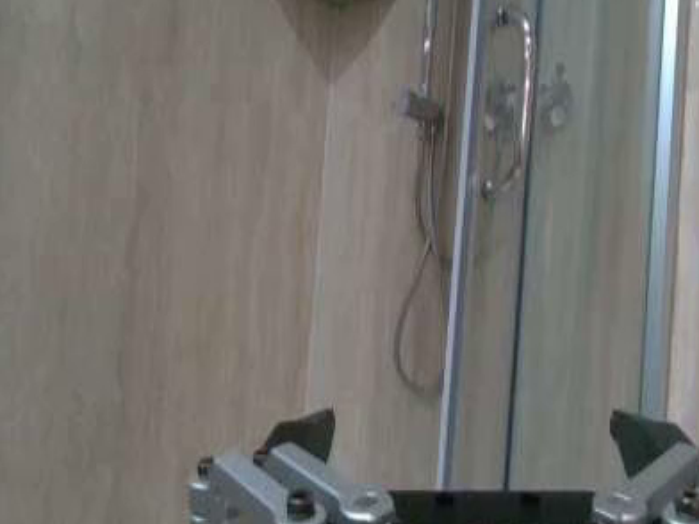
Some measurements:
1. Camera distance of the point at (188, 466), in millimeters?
Somewhere near 1318 millimetres.
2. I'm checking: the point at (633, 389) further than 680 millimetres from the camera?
Yes
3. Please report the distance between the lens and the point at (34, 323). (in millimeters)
The camera is 1142 millimetres from the point at (34, 323).
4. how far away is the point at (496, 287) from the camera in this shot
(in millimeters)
Its depth is about 626 millimetres.
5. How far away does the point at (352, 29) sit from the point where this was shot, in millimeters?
The point at (352, 29) sits about 1472 millimetres away.
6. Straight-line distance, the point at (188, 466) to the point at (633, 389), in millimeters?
They're about 920 millimetres apart.
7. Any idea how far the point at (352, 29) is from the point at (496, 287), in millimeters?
Around 976 millimetres.
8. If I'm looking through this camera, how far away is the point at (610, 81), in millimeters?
Maybe 908 millimetres.
